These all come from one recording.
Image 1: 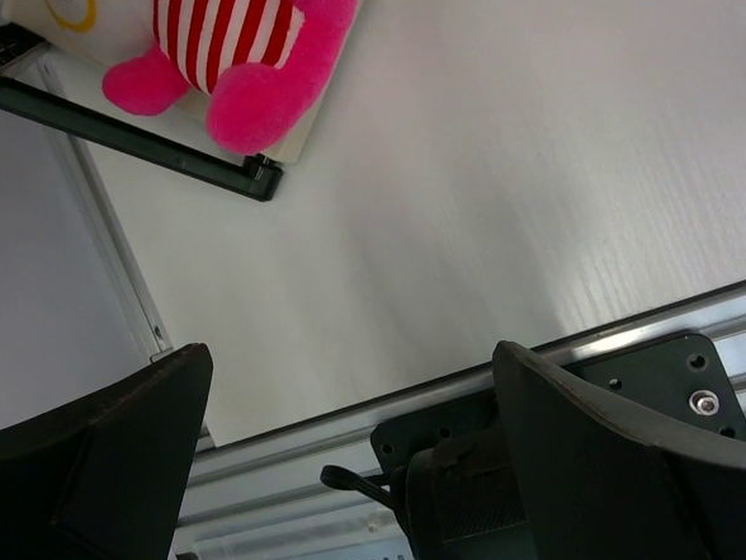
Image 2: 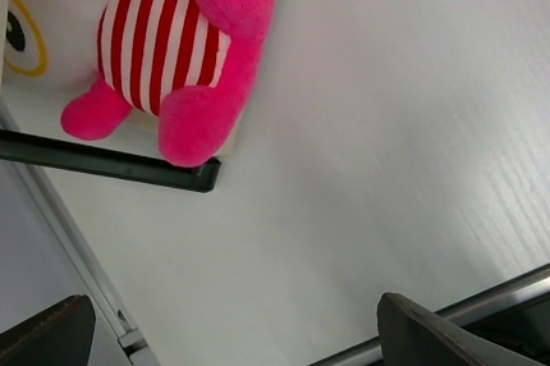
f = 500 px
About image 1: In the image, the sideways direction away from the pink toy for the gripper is right.
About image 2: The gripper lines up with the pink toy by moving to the left.
